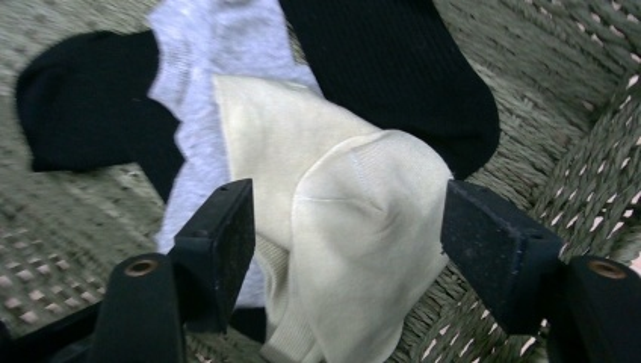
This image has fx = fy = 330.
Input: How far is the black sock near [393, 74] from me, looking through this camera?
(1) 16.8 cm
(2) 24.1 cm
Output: 1
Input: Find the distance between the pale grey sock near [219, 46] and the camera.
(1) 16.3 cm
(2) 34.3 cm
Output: 1
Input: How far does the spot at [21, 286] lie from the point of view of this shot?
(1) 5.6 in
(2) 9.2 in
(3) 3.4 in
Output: 1
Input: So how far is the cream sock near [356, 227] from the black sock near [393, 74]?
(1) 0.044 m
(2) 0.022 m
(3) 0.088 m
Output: 3
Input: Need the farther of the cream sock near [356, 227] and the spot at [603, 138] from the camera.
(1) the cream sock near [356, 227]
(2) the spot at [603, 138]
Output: 2
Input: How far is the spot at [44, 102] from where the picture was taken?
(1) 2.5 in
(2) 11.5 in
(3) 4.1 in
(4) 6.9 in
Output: 4
